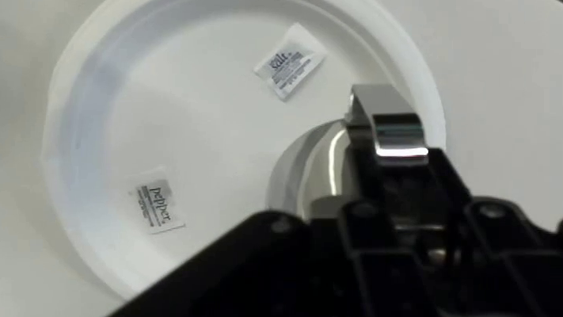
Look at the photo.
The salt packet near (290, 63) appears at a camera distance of 32 centimetres.
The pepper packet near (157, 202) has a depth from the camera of 35 centimetres.
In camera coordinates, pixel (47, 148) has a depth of 32 centimetres.
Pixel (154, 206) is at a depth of 35 centimetres.
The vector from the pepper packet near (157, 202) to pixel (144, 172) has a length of 2 centimetres.
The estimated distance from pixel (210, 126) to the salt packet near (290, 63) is 6 centimetres.
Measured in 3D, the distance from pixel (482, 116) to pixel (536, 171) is 5 centimetres.
